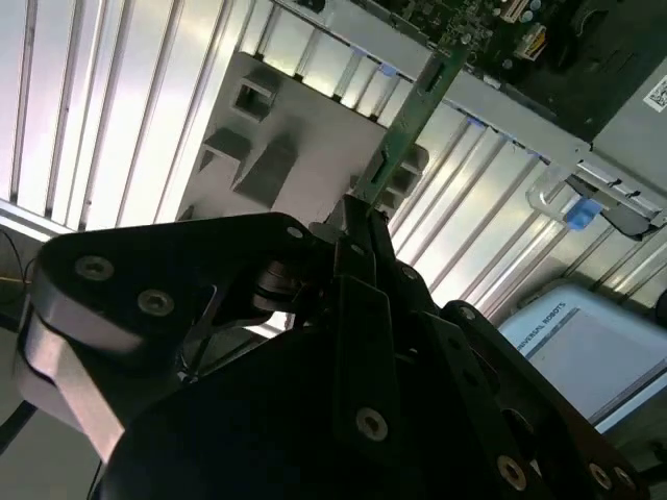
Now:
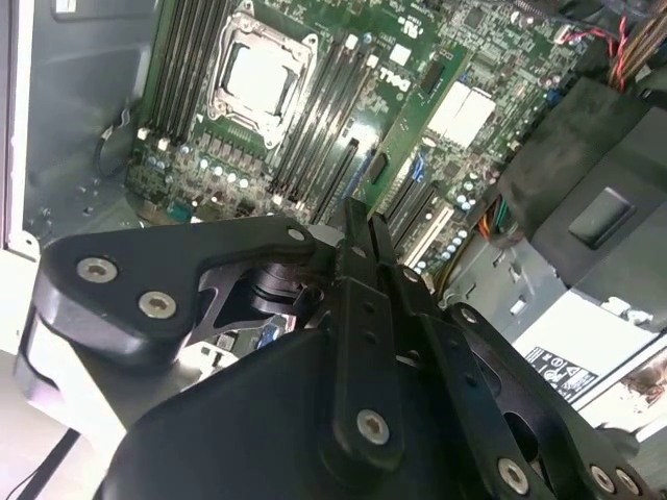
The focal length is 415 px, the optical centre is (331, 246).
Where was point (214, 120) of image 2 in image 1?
out of view
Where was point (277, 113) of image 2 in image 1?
out of view
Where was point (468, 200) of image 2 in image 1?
out of view
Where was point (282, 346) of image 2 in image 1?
on the gripper
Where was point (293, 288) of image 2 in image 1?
moved
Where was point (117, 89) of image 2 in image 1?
out of view
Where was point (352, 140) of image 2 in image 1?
out of view
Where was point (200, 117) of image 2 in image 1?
out of view
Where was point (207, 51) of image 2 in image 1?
out of view
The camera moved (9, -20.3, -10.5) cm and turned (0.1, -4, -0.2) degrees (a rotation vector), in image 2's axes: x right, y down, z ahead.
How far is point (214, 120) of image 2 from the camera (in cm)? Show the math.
In image 1: out of view, so can't triangulate
Depth ≈ 36.9 cm
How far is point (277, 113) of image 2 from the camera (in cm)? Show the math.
In image 1: out of view, so can't triangulate
Depth ≈ 35.4 cm
